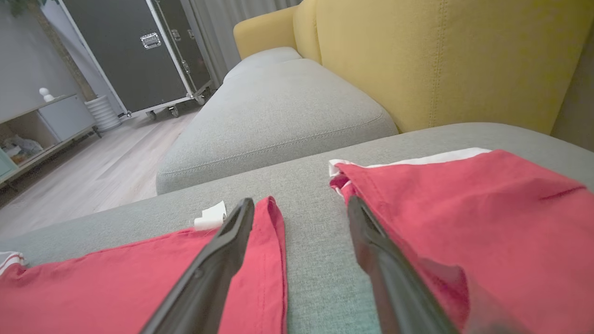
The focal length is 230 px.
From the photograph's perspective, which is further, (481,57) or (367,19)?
(367,19)

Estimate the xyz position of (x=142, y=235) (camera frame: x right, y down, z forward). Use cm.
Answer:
(-16.4, 7.3, 23.9)

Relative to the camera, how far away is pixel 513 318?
0.258ft

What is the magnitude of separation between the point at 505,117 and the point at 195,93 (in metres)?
2.536

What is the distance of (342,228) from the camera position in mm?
187

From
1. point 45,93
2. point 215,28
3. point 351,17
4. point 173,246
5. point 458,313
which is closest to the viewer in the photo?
point 458,313

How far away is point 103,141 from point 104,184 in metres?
1.280

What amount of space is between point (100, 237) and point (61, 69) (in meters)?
3.562

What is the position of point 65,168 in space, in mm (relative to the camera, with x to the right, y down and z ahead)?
(-1976, 6, 1911)

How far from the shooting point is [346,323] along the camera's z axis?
12.5cm

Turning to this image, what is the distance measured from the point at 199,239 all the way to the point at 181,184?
31.9 centimetres

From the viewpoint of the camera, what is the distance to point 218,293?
0.067m

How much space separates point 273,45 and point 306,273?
2.625 meters

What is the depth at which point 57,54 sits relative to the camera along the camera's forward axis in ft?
8.402

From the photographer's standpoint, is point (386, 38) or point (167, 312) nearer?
point (167, 312)

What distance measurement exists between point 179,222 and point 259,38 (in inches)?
100.29

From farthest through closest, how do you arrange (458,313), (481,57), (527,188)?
(481,57) > (527,188) > (458,313)

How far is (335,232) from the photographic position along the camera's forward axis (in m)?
0.185

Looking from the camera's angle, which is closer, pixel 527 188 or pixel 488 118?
pixel 527 188

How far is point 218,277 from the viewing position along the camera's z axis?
0.229 feet

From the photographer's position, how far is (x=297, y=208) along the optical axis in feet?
0.729

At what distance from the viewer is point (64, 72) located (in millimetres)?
2610

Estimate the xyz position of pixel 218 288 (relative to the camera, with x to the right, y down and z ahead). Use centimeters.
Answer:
(-2.4, 3.7, 6.8)
